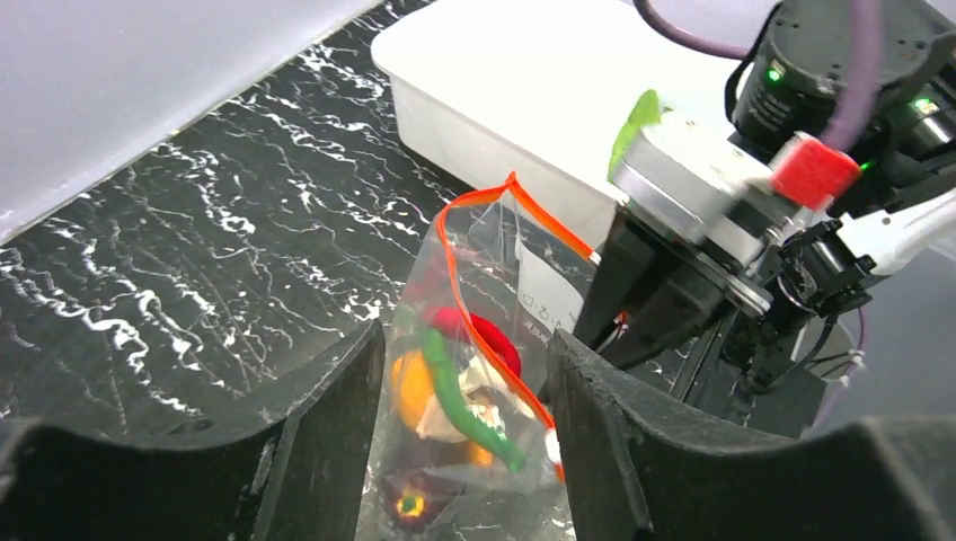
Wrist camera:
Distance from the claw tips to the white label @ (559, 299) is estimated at 16 centimeters.
